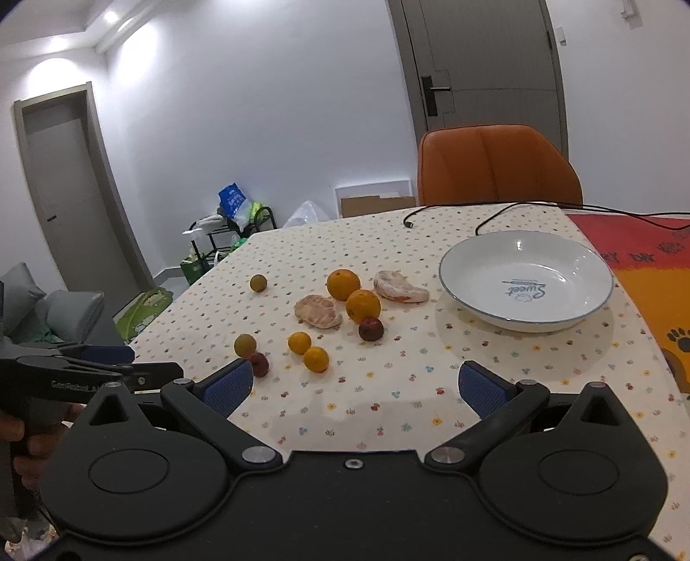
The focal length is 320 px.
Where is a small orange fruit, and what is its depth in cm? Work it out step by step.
Position in the image: (341, 283)
Edges: (330, 294), (354, 272)
Span in the image = √((354 − 330)² + (294 − 272)²) = 33 px
Actual span ≈ 3.9 cm
Distance = focal length × actual span / span in the image = 320 × 3.9 / 33 = 37.8 cm
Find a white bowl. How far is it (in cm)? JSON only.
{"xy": [523, 281], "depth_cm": 35.5}
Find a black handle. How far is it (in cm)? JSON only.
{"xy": [427, 84], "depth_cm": 144.9}
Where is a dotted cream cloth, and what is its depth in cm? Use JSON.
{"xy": [389, 394], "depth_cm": 26.3}
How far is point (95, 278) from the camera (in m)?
2.009
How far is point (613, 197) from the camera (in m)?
0.995
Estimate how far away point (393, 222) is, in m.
0.620
